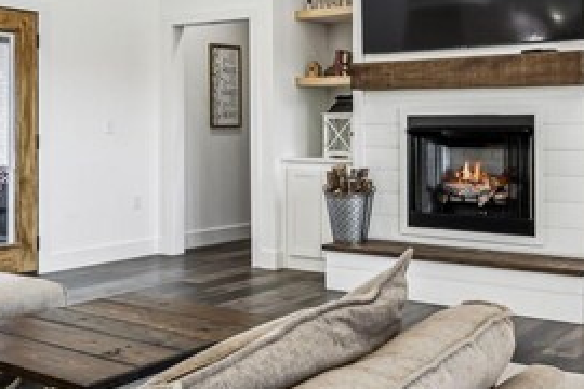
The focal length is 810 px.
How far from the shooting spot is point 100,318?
10.3 feet

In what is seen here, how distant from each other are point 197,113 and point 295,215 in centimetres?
186

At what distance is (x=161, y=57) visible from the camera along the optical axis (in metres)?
7.19

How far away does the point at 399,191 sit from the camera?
5.67 metres

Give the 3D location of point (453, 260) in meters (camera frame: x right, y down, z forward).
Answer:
(1.02, 0.41, 5.09)

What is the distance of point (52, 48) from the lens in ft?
21.2

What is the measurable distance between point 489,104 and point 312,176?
1684mm

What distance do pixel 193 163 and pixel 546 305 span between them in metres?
3.94

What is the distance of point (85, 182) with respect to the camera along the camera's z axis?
6.83 meters

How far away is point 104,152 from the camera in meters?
6.95

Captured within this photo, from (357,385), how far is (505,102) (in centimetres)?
424

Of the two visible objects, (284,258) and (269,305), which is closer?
(269,305)

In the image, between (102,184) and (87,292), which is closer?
(87,292)

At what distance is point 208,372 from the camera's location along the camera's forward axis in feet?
3.86

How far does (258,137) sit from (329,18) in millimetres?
1116

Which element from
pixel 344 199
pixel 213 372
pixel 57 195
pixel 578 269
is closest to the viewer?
pixel 213 372

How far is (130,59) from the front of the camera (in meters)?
7.04

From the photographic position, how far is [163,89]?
721 centimetres

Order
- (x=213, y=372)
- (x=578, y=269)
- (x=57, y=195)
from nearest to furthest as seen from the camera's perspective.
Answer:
(x=213, y=372) → (x=578, y=269) → (x=57, y=195)

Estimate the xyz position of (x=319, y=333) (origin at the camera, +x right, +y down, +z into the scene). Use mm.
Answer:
(47, 224, 1348)

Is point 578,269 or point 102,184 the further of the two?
point 102,184

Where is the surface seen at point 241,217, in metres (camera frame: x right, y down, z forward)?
(-0.50, 0.21, 8.30)

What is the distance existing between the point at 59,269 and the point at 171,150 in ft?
4.48
